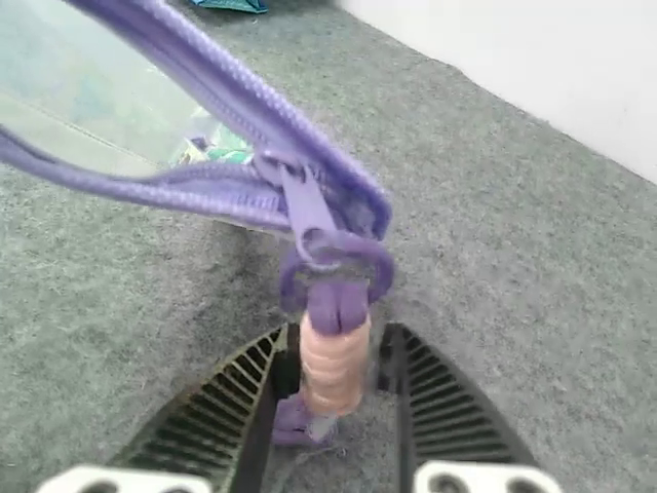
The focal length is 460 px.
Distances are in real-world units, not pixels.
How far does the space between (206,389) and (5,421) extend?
0.520ft

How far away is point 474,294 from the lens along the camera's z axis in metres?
0.28

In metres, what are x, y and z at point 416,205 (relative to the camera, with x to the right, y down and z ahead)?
(0.055, -0.029, 0.331)

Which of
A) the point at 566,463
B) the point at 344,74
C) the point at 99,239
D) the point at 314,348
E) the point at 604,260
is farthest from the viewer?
the point at 344,74

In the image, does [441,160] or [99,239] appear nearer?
[99,239]

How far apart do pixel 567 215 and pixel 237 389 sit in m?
0.32

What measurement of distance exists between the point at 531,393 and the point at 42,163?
240 millimetres

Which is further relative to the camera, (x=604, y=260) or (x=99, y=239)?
(x=604, y=260)

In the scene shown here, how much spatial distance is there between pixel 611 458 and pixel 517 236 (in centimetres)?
14.8

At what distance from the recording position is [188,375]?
223 millimetres

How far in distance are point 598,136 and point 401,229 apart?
23.1 centimetres

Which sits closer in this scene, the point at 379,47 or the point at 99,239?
the point at 99,239

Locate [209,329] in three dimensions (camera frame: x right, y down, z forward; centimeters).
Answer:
(-6.7, 4.3, 24.1)

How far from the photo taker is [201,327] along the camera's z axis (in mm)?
241

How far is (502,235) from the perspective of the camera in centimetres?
32.4

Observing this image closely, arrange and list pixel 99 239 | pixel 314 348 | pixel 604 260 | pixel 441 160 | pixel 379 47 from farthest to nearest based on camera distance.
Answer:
pixel 379 47 > pixel 441 160 > pixel 604 260 > pixel 99 239 > pixel 314 348

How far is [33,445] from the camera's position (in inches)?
7.59

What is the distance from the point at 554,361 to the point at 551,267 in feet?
0.24

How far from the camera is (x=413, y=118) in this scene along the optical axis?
406mm

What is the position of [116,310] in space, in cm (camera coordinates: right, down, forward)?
(-11.5, 3.3, 24.0)

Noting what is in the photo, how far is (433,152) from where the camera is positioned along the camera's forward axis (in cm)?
37.7

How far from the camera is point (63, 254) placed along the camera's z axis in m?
0.26

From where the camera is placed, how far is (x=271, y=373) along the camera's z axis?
0.358 feet
